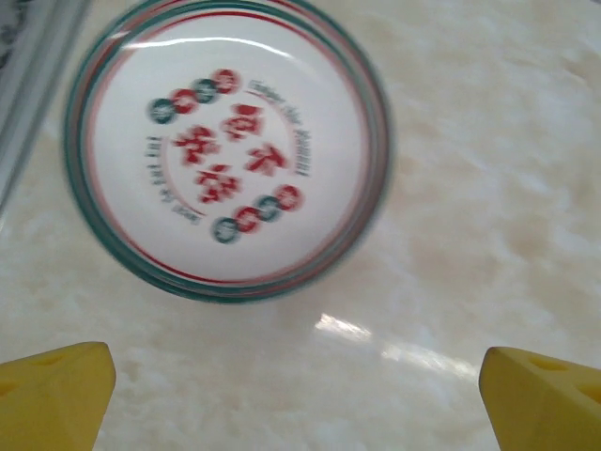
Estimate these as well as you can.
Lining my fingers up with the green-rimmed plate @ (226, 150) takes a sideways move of 45 mm to the left.
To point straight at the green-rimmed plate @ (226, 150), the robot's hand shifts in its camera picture up.
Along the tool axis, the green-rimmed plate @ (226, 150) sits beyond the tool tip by 163 mm.
